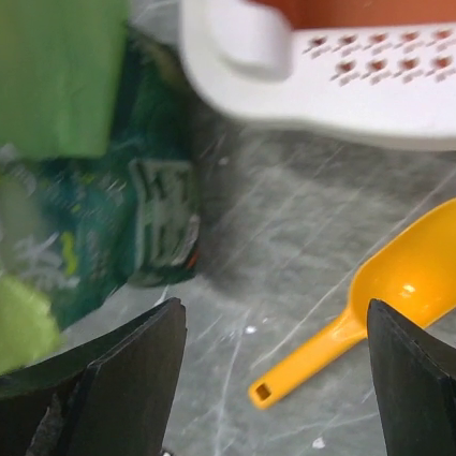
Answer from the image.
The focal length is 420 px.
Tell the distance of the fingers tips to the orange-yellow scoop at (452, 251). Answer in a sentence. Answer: The gap is 6.6 inches.
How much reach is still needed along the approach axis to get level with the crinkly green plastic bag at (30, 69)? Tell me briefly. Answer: About 5.3 inches along the axis.
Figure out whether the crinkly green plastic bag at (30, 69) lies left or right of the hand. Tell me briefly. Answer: Left!
